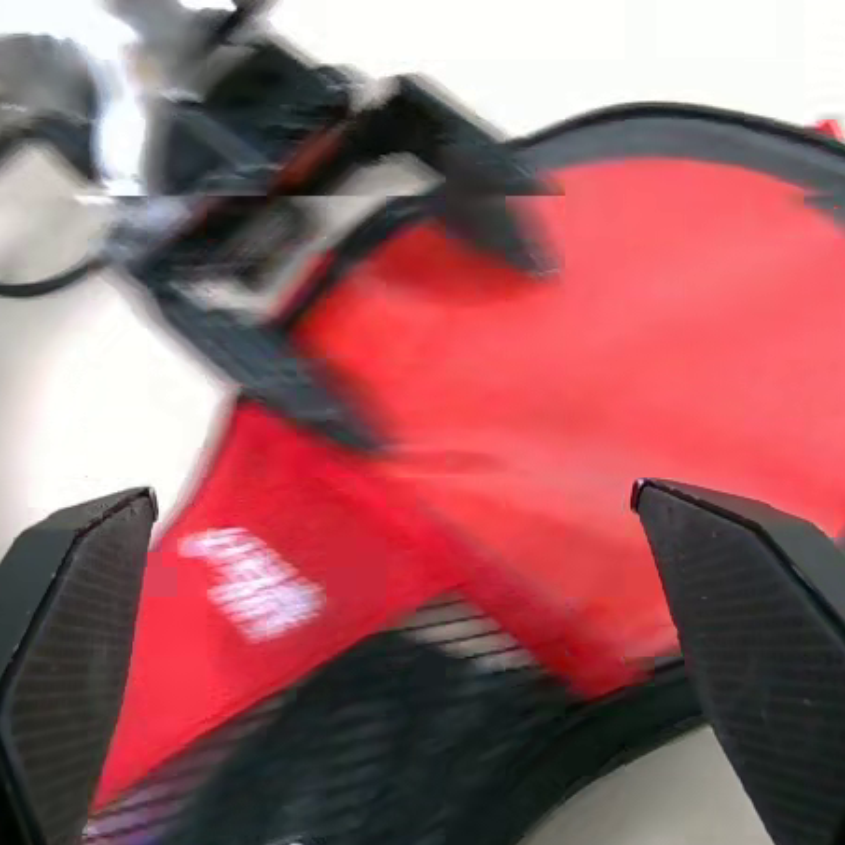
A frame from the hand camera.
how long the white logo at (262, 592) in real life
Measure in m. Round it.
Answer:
~0.03 m
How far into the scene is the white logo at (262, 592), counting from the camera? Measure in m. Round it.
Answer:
~0.19 m
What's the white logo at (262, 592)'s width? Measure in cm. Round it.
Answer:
~2 cm
